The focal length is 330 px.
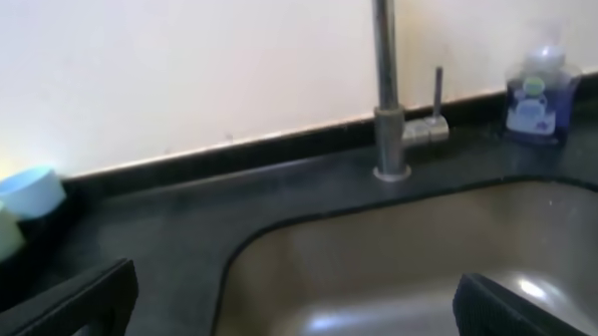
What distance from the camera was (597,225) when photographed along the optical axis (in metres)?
0.337

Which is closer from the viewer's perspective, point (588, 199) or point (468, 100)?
point (588, 199)

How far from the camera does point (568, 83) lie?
372 mm

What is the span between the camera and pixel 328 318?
0.391 m

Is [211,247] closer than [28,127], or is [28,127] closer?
[211,247]

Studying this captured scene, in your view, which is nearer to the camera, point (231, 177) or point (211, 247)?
point (211, 247)

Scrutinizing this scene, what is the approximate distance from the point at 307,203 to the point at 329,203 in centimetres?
2.7

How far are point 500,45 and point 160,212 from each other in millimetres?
511

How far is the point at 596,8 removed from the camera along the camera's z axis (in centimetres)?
42.7

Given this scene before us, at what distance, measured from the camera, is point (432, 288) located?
1.336 ft

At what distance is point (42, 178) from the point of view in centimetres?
41.9

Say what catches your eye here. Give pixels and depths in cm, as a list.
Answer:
- tap [386,84]: 36.5 cm
- steel sink [397,275]: 40.7 cm
- soap bottle [540,97]: 38.1 cm

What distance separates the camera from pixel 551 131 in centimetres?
39.4

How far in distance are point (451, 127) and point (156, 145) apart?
1.397 feet

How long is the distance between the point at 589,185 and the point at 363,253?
24.4 centimetres

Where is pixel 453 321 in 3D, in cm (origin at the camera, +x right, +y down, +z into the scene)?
(17.7, 17.7, 37.5)

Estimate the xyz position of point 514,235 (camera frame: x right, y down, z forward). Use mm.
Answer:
(256, 80, 388)

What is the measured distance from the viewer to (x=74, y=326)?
72 mm
